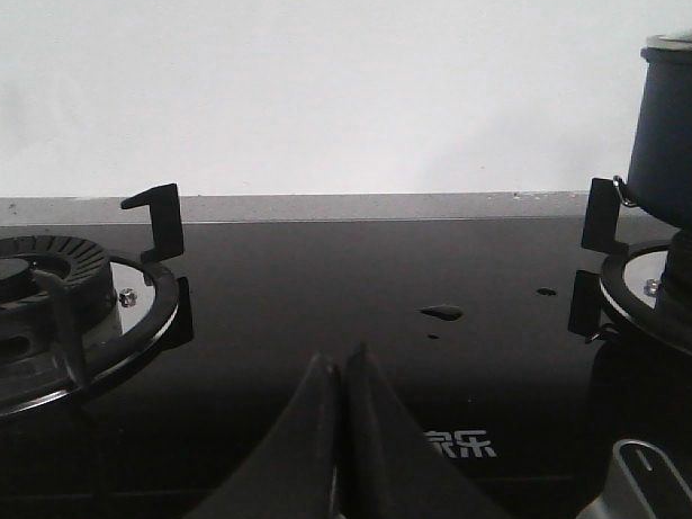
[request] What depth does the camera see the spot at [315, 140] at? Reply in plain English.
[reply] The spot at [315, 140] lies at roughly 54.0 centimetres from the camera.
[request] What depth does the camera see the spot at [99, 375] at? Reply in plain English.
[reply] The spot at [99, 375] lies at roughly 26.9 centimetres from the camera.
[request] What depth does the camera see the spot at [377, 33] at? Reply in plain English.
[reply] The spot at [377, 33] lies at roughly 50.5 centimetres from the camera.
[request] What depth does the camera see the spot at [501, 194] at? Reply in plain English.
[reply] The spot at [501, 194] lies at roughly 56.6 centimetres from the camera.
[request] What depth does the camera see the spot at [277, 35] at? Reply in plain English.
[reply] The spot at [277, 35] lies at roughly 49.9 centimetres from the camera.
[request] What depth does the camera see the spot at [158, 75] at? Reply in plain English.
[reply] The spot at [158, 75] lies at roughly 50.6 centimetres from the camera.
